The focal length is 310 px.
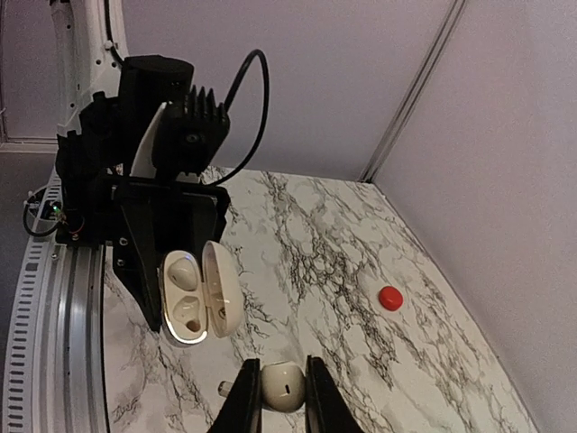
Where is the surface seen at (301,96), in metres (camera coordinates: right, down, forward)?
(0.051, -0.288, 0.721)

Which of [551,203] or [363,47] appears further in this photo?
[363,47]

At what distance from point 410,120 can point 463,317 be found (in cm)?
55.8

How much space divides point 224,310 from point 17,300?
0.36 meters

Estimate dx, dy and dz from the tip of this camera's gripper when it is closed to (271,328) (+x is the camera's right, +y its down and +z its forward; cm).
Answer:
(-1.4, 11.0, 32.9)

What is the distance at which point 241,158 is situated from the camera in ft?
2.55

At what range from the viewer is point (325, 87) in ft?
2.38

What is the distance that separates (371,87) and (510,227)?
1.636 feet

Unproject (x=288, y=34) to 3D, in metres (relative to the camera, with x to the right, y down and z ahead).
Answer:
(0.018, -0.393, 0.605)

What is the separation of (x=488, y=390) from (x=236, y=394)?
62.2 cm

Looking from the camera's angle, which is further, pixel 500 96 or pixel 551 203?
pixel 500 96

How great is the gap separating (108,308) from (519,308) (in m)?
0.76

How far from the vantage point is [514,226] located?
541 mm

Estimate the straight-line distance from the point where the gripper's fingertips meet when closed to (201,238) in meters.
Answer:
0.12

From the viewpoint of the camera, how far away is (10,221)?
0.37m

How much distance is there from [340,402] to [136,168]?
191mm

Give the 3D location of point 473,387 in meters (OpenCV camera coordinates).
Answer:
(0.358, 0.320, 0.437)

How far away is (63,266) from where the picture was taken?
1.201ft

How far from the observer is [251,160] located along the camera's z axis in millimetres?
798

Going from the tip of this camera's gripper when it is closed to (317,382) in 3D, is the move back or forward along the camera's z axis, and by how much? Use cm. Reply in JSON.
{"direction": "back", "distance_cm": 1.8}

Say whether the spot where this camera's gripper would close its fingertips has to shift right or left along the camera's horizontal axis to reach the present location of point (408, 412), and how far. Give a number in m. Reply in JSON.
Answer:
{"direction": "right", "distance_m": 0.190}

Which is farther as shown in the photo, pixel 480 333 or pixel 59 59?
pixel 480 333

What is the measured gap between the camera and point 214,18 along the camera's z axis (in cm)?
52.9

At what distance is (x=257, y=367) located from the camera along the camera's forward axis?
0.281 ft

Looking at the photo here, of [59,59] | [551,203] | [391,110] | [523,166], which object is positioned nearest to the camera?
[59,59]

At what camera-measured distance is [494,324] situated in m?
0.56

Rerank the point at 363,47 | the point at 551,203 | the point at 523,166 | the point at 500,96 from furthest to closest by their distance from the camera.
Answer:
1. the point at 363,47
2. the point at 500,96
3. the point at 523,166
4. the point at 551,203
